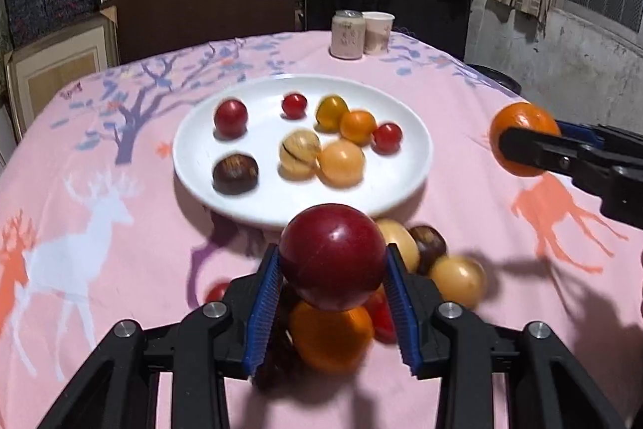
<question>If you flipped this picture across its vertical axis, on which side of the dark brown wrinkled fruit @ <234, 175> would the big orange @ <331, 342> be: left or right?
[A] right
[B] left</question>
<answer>B</answer>
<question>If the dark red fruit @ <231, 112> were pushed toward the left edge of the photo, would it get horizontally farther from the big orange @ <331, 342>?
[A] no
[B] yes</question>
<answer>B</answer>
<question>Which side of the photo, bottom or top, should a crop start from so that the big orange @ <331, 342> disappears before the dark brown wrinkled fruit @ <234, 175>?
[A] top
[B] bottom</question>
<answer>B</answer>
